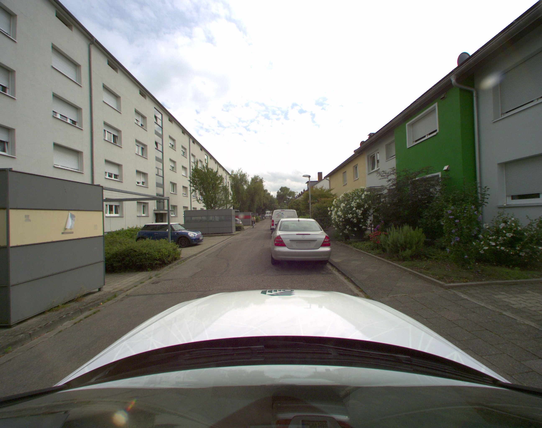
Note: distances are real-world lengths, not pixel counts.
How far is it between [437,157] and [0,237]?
38.5 feet

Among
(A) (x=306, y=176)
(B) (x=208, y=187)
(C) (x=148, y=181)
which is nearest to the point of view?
(A) (x=306, y=176)

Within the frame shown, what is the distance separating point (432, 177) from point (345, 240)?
4310 millimetres

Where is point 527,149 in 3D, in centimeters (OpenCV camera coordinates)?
(688, -171, 552)

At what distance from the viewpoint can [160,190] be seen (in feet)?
75.2

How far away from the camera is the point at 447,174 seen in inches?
294

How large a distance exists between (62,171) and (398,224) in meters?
17.7

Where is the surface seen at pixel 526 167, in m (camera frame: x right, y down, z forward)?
(7.11, -1.27, 5.73)

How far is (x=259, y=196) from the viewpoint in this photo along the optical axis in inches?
1985

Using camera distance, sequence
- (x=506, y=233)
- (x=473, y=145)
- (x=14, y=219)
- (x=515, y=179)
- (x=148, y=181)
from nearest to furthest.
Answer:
1. (x=14, y=219)
2. (x=506, y=233)
3. (x=515, y=179)
4. (x=473, y=145)
5. (x=148, y=181)

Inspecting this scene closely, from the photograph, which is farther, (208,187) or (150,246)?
(208,187)

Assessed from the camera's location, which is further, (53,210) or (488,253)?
(488,253)

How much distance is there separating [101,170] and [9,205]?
1456 centimetres

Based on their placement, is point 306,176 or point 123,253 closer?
point 123,253

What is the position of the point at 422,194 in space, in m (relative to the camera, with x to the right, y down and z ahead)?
(5.23, -0.65, 7.16)

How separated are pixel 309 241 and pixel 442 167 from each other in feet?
21.0

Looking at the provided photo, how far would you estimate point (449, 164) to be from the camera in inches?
290

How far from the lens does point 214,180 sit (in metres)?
23.3

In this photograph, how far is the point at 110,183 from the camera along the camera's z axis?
15.2 metres

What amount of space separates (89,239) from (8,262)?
1.22 m

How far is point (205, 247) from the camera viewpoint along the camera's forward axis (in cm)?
1067

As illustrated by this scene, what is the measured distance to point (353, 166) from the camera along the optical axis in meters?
17.3

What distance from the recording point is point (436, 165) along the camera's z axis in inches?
313
